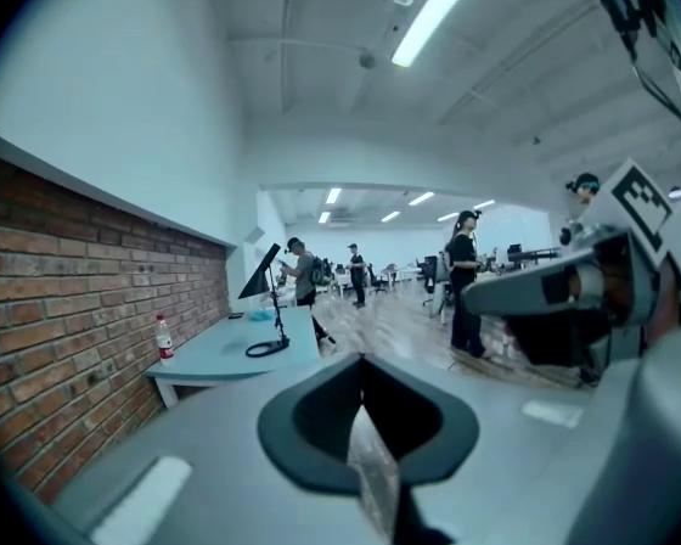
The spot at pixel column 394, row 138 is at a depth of 217 cm.
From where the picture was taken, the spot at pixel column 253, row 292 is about 80 cm away.
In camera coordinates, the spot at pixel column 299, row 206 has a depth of 486 cm.
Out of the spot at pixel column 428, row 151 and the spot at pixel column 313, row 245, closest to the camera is the spot at pixel column 428, row 151.
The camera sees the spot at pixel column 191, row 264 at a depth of 109 cm.
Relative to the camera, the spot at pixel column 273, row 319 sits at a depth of 142 cm.
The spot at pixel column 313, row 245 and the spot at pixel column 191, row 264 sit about 401 cm from each other.
